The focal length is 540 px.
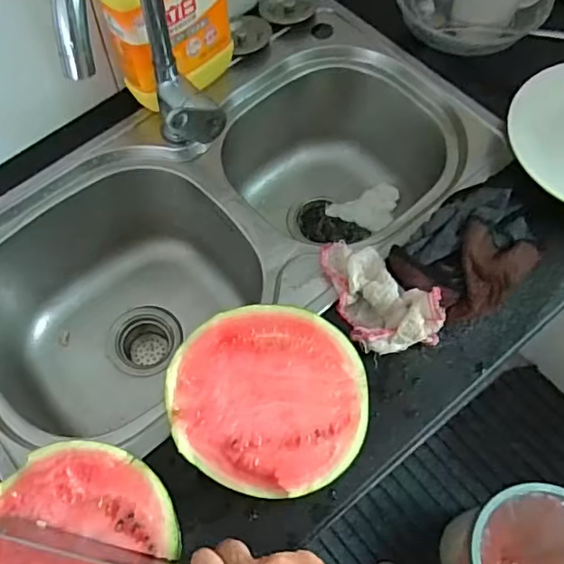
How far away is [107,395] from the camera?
77.4 centimetres

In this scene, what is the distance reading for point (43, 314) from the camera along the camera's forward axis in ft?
2.481

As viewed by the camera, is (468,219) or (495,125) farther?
(495,125)

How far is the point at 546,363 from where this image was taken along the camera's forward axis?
4.542ft

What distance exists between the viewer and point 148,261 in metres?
0.813

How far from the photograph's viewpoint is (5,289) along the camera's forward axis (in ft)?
2.249

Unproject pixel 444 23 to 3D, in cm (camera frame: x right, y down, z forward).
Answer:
(21.7, -35.0, 77.9)

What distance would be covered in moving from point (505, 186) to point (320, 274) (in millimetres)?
241

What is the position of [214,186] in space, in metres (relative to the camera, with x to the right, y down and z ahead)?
(-0.087, -0.120, 0.685)

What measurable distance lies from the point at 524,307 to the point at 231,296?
0.395 metres

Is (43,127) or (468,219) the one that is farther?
(43,127)

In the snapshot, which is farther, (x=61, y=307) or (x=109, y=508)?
(x=61, y=307)

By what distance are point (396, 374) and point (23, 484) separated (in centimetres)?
37.3

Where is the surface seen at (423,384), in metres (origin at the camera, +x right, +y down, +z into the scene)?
(0.144, 0.107, 0.574)

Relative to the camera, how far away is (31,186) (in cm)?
66.7

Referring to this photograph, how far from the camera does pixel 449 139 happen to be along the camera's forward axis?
724 millimetres

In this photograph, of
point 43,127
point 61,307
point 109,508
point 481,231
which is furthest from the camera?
point 61,307

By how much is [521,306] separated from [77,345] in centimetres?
59.3

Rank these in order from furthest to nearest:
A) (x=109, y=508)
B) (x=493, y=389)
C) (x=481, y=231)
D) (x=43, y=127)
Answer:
1. (x=493, y=389)
2. (x=43, y=127)
3. (x=481, y=231)
4. (x=109, y=508)

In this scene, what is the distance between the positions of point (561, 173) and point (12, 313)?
0.701m

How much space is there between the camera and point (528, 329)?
60.9cm

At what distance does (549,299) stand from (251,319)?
333mm

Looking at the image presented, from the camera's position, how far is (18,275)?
27.88 inches
